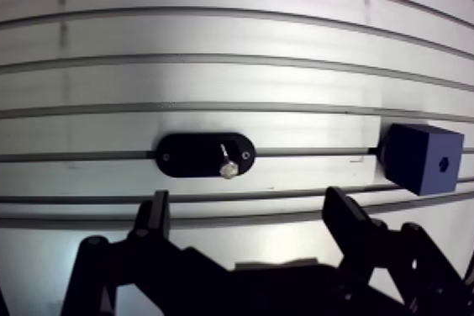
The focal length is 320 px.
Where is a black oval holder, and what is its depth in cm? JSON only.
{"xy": [205, 155], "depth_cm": 32.9}
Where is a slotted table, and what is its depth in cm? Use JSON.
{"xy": [172, 83], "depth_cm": 31.9}
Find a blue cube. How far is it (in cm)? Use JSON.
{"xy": [417, 158], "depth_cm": 30.5}
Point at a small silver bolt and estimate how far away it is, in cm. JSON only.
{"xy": [226, 165], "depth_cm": 29.3}
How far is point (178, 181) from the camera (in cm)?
34.5
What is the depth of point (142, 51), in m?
0.31
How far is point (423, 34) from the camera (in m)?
0.33
